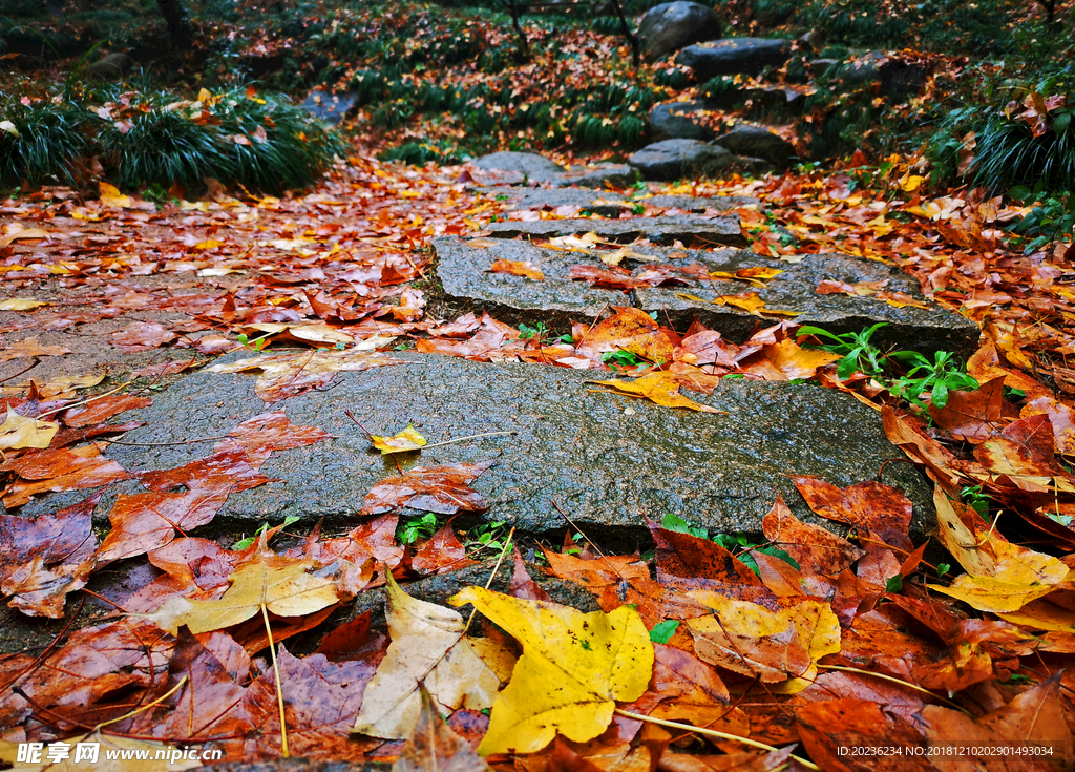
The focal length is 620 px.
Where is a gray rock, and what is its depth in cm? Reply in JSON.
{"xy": [546, 443], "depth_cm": 49.2}
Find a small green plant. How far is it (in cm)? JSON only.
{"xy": [931, 377], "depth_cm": 61.3}
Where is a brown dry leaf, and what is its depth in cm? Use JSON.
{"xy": [261, 592], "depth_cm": 35.7}
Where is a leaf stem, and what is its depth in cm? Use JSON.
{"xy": [896, 682], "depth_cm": 33.4}
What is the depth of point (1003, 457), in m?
0.512
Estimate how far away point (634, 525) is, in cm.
42.2
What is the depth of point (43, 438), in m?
0.489
